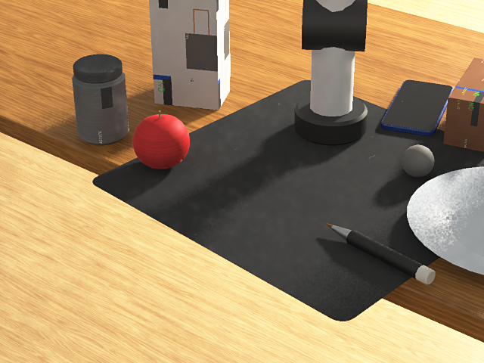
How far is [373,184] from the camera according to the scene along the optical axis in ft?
4.313

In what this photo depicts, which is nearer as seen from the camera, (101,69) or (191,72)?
(101,69)

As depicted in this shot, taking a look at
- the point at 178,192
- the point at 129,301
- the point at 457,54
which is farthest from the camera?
the point at 129,301

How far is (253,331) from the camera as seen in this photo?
7.176 feet

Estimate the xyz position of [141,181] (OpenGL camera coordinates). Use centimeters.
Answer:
(-12.7, 0.0, -132.5)

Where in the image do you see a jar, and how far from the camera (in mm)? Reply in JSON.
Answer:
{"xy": [100, 99], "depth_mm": 1367}

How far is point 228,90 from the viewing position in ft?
5.057

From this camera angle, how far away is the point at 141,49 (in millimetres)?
1684

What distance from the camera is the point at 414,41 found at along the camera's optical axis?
5.583ft

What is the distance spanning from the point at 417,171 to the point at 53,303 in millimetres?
1185

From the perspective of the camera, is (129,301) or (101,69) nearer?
(101,69)

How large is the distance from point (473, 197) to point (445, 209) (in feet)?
0.166

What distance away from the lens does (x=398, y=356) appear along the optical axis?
2115 millimetres

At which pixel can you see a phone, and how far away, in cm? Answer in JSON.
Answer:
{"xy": [417, 108], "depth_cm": 147.8}

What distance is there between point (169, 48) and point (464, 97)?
41.1 cm

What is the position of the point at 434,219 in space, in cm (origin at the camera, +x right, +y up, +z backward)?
(22.5, -4.5, -122.5)

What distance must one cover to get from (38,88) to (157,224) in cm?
101.6

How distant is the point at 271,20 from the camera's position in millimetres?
1787

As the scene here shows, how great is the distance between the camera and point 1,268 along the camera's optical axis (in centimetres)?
238.8
